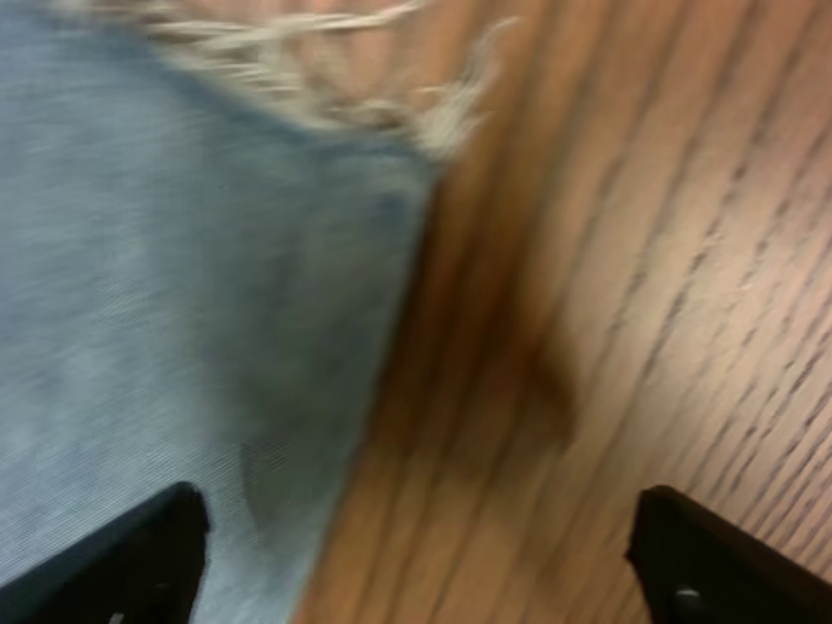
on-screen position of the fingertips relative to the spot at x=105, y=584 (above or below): Above.
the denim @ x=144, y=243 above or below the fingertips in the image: Above.
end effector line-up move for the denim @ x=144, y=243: Left 2.1 inches, then up 1.5 inches.
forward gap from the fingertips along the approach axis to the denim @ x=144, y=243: 1.2 inches.
